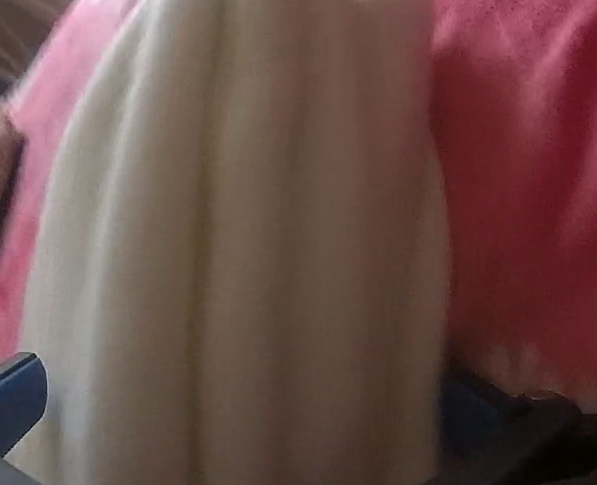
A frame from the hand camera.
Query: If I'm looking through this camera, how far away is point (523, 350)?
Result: approximately 121 mm
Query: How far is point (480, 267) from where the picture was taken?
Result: approximately 136 mm
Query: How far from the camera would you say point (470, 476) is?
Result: approximately 68 mm
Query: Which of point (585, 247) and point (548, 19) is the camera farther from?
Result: point (548, 19)
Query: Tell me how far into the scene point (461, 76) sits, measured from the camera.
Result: approximately 166 mm
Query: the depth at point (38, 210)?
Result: approximately 514 mm
